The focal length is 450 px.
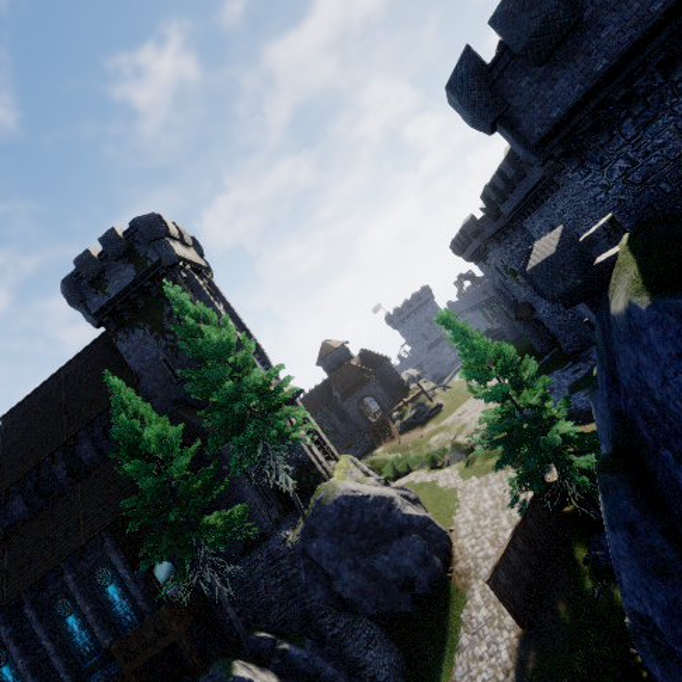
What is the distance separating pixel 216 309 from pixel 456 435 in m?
29.8

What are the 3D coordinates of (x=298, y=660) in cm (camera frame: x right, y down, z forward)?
(-198, 1369, 2040)

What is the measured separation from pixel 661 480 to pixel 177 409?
73.9ft

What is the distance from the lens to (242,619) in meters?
23.3

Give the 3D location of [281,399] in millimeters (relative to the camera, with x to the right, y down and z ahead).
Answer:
(-3059, 2790, 22277)

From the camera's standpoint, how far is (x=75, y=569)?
24920 mm

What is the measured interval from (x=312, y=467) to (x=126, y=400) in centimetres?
1111

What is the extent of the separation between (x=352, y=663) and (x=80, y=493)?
17403 millimetres

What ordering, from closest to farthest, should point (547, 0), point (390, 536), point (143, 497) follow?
1. point (547, 0)
2. point (143, 497)
3. point (390, 536)

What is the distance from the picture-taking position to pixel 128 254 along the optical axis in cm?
2732

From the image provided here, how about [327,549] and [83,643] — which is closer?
[327,549]

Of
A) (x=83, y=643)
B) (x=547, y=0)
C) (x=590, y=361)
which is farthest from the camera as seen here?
(x=590, y=361)

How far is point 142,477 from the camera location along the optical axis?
19574 mm

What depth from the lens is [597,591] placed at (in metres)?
17.3

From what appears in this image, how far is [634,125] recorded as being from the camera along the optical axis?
11489 millimetres

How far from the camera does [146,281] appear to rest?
2731cm

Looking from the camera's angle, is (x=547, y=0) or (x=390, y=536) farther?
(x=390, y=536)

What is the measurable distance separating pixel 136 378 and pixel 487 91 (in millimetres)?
24438

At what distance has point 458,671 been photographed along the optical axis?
18893mm

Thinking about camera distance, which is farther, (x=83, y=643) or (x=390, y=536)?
(x=83, y=643)

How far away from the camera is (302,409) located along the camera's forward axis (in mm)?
22882

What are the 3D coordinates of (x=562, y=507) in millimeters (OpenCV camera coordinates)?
(9963, 7484, 22017)

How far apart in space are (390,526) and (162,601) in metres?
13.2
